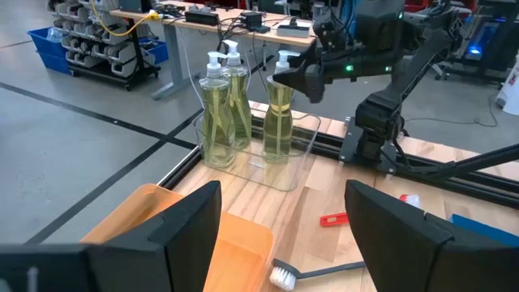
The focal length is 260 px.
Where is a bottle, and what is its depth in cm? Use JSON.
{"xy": [235, 69], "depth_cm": 55.0}
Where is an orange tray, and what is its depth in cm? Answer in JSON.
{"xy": [244, 242], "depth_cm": 43.5}
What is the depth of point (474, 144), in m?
2.21
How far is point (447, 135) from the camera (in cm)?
231.5
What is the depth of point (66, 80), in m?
2.89
